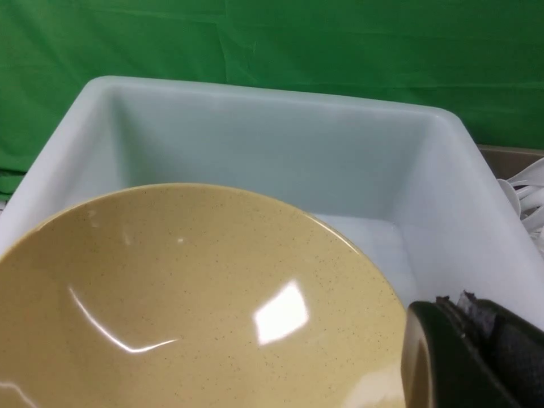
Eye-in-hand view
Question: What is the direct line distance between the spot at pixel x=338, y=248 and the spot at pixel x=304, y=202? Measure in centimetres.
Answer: Around 30.3 cm.

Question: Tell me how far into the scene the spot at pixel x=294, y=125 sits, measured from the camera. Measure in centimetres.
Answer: Depth: 56.6 cm.

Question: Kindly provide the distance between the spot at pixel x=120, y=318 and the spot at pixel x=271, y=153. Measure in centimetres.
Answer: Roughly 31.2 cm in a straight line.

